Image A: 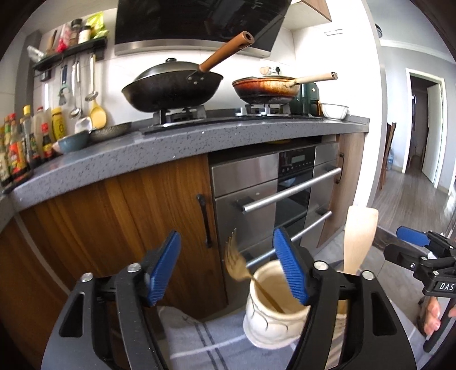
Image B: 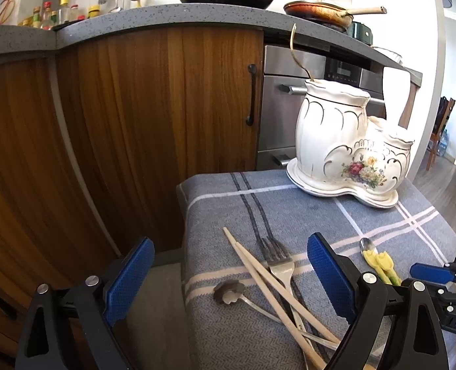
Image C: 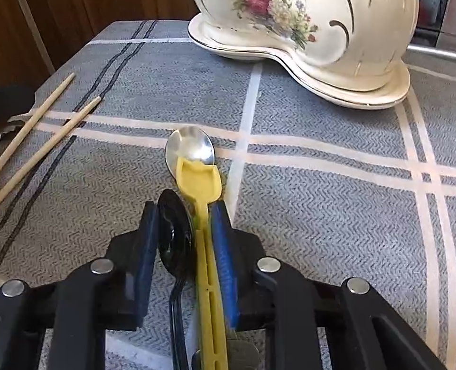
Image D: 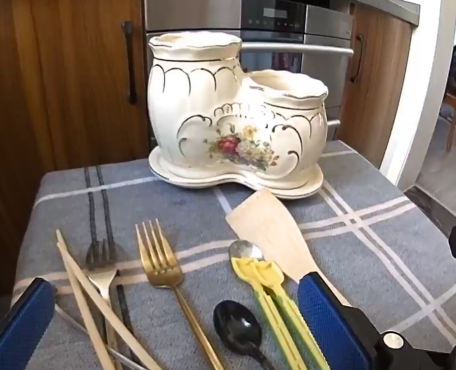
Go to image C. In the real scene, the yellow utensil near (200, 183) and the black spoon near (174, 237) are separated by 4 centimetres, point to point.
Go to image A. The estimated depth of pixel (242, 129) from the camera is 34 centimetres.
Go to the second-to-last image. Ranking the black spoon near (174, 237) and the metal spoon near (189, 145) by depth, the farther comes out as the metal spoon.
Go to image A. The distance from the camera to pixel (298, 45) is 93 centimetres.
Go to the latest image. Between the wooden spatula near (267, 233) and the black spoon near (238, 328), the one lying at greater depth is the wooden spatula.
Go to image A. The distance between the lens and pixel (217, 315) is 61 centimetres.
